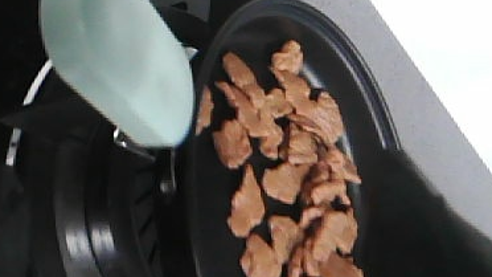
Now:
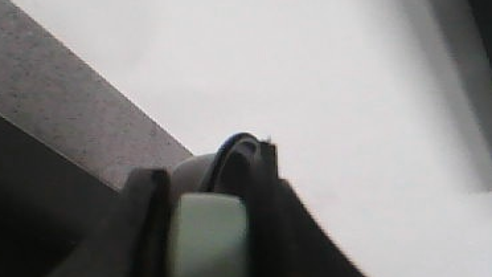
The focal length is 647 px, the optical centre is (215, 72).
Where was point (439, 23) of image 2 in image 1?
out of view
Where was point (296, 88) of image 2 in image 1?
out of view
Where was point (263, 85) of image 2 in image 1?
out of view
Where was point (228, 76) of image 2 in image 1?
out of view
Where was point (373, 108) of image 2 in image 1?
out of view
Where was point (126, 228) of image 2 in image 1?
on the gripper
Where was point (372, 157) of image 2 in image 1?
out of view
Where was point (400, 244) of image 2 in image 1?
out of view
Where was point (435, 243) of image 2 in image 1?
out of view
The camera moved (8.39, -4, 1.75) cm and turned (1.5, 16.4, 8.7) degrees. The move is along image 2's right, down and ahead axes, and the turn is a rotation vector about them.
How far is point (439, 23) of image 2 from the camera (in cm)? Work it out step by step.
In image 1: out of view, so can't triangulate
Depth by eye: about 53.3 cm
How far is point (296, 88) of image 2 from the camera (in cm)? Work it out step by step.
In image 1: out of view, so can't triangulate
Depth by eye: about 60.5 cm
